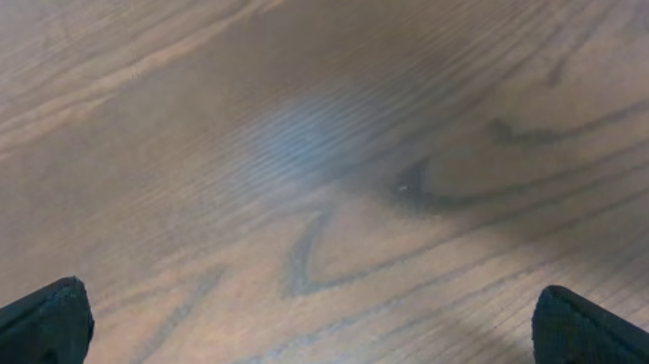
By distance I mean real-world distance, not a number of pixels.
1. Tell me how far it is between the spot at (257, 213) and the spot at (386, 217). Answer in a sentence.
Between the spot at (257, 213) and the spot at (386, 217), the distance is 90 millimetres.
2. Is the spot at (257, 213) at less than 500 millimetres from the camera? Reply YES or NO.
YES.
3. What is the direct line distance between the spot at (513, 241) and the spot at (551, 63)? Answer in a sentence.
Between the spot at (513, 241) and the spot at (551, 63), the distance is 130 millimetres.
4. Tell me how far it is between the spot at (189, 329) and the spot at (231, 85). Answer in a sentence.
The estimated distance from the spot at (231, 85) to the spot at (189, 329) is 183 millimetres.
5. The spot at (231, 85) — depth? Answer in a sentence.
The range from the camera to the spot at (231, 85) is 361 millimetres.
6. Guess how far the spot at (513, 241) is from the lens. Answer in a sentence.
From where the picture was taken, the spot at (513, 241) is about 290 millimetres away.
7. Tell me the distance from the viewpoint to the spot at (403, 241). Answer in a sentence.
From the lens, the spot at (403, 241) is about 302 millimetres away.
